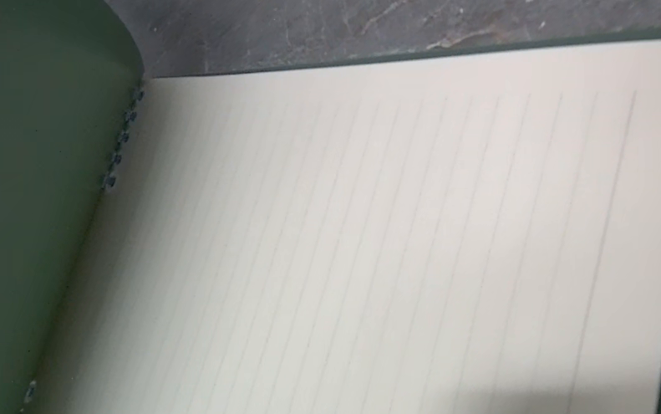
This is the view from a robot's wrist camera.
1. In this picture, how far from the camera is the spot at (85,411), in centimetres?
23.6 centimetres.
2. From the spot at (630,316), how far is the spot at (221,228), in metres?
0.144 metres.
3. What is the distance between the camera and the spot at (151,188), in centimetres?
25.7 centimetres.
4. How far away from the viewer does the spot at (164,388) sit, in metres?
0.203 metres.
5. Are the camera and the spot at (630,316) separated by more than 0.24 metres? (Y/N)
N.
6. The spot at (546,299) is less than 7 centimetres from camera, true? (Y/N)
N.
